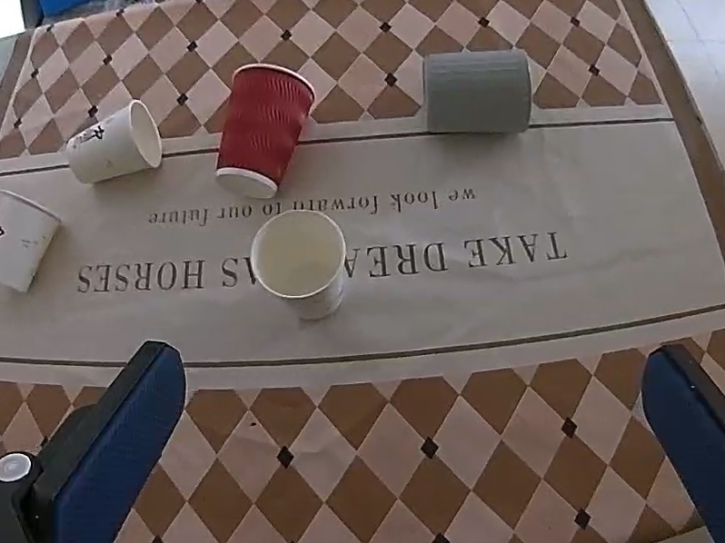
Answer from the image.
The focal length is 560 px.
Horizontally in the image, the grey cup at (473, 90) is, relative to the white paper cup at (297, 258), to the right.
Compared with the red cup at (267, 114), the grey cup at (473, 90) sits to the right in the photo.
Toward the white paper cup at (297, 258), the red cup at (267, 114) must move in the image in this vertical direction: down.
